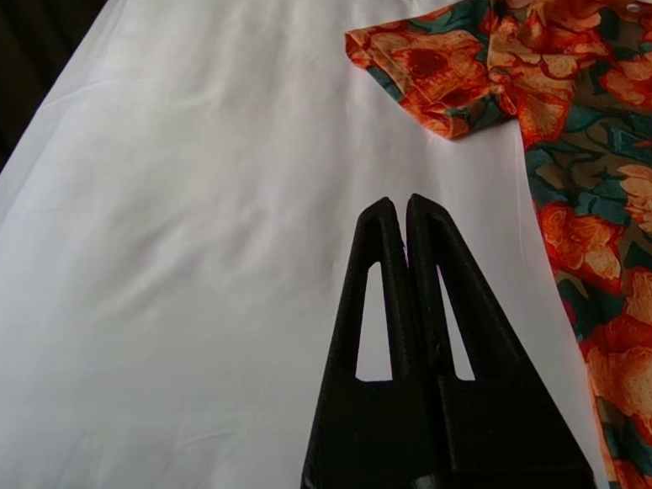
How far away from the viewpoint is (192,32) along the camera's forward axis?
0.52m

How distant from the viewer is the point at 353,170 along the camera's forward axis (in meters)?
0.40

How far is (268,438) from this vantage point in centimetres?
26.5

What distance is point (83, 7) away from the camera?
1.46 m

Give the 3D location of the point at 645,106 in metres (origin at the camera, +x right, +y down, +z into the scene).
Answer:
(0.264, -0.114, 0.431)

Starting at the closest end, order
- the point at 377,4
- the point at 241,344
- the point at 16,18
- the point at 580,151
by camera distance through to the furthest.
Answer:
the point at 241,344, the point at 580,151, the point at 377,4, the point at 16,18

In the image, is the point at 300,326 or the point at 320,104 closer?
the point at 300,326

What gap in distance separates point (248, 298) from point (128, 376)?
0.248ft

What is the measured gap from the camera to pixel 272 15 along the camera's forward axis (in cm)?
55.1

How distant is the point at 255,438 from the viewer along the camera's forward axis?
0.868 feet

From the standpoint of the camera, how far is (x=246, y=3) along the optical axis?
56.3 cm

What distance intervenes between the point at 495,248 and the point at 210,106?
0.25m

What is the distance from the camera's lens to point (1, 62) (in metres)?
1.12

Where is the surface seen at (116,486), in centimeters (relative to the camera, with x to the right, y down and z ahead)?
(-9.4, 10.8, 24.7)

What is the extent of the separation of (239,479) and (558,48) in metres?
0.47

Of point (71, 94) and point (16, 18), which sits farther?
point (16, 18)

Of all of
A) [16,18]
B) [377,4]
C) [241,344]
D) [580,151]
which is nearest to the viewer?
[241,344]

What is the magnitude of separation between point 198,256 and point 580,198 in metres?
0.25

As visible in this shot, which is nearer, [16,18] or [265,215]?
[265,215]

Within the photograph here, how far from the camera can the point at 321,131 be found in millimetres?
426

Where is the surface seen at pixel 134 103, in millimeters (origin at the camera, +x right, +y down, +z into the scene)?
(-150, -110, 431)

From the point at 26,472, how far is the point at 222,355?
0.10 metres

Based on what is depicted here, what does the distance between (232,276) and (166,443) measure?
101 millimetres
